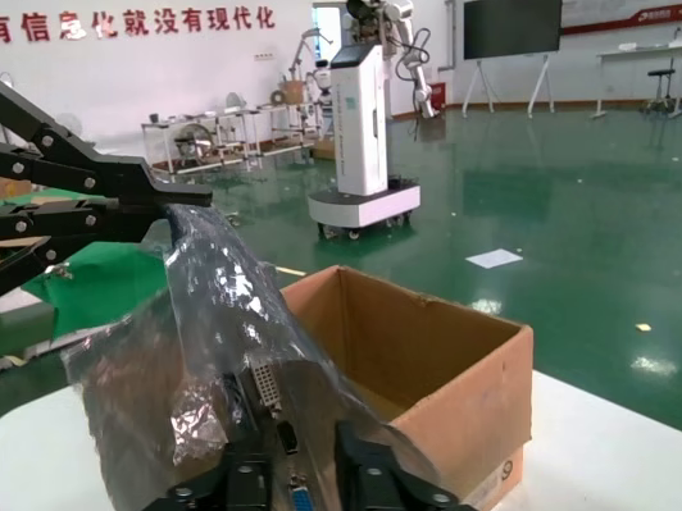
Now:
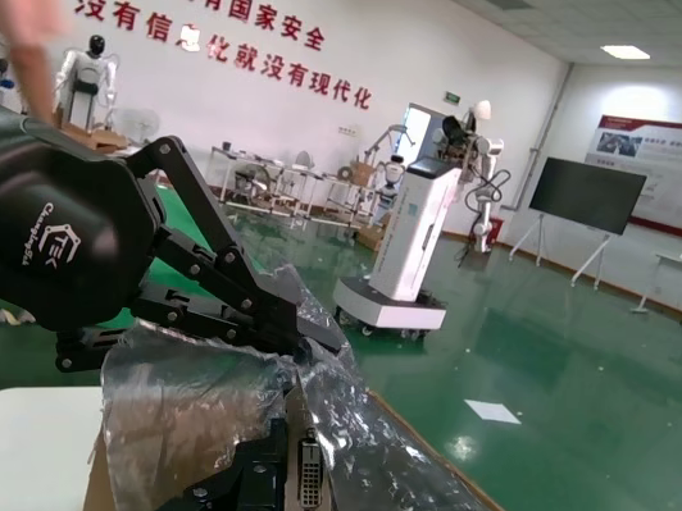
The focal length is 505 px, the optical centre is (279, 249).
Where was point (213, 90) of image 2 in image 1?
[118, 69]
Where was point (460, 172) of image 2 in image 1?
[382, 48]
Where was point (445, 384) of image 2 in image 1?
[444, 253]
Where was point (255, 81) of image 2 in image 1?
[155, 42]
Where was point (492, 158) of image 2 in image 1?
[406, 21]
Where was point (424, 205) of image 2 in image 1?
[360, 94]
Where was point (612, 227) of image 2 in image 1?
[547, 46]
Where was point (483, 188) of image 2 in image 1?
[409, 55]
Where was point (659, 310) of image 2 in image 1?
[616, 107]
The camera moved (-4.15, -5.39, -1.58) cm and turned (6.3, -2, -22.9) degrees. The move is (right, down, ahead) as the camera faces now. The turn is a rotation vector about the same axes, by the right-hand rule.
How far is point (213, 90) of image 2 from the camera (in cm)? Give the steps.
In image 1: (118, 69)
Lens distortion: small
With the camera's turn undone = (118, 69) rotated by (-6.3, 2, 22.9) degrees = (210, 87)
Parallax in x = 210 − 213 = -3 px, too small to triangulate
Estimated depth ≈ 625.5 cm
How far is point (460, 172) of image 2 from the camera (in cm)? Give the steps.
In image 1: (382, 48)
Lens distortion: small
With the camera's turn undone = (382, 48) rotated by (-6.3, 2, 22.9) degrees = (455, 164)
Parallax in y = 164 − 172 = -8 px, too small to triangulate
Estimated depth ≈ 318.0 cm
